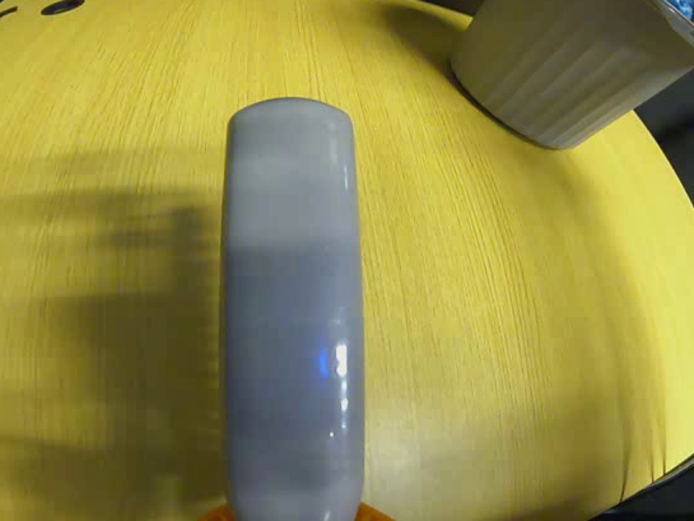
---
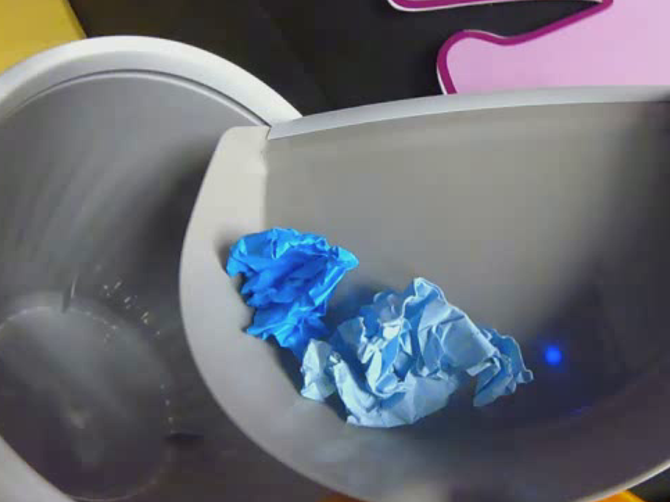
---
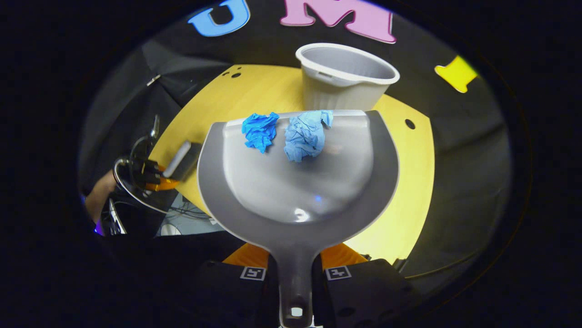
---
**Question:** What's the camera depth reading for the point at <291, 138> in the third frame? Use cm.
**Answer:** 14.9 cm.

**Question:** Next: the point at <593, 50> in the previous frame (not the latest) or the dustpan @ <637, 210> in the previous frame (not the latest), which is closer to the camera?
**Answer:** The dustpan @ <637, 210> in the previous frame (not the latest).

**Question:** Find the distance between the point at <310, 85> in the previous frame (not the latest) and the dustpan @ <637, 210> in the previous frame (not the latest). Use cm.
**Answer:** 25.9 cm.

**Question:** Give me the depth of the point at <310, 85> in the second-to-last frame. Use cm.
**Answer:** 31.2 cm.

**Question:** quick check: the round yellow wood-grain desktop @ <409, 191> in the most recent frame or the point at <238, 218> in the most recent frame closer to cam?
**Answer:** The point at <238, 218> in the most recent frame.

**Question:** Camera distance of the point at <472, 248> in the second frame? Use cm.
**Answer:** 14.2 cm.

